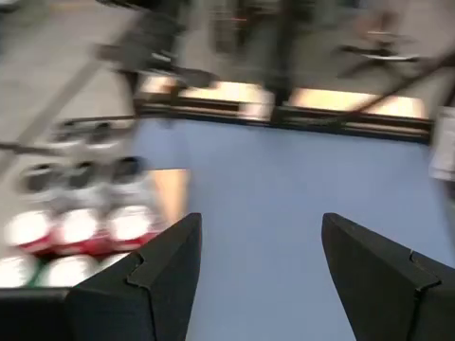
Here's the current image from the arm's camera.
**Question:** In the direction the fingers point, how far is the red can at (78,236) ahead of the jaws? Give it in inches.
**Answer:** roughly 9.8 in

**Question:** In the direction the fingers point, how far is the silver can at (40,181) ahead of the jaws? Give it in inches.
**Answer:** roughly 11.7 in

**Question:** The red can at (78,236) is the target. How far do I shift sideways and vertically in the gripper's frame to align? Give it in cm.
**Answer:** left 21.4 cm; down 15.9 cm

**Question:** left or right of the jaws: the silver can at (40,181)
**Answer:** left

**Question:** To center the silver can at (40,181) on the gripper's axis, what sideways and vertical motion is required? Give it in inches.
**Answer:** left 11.1 in; down 4.0 in

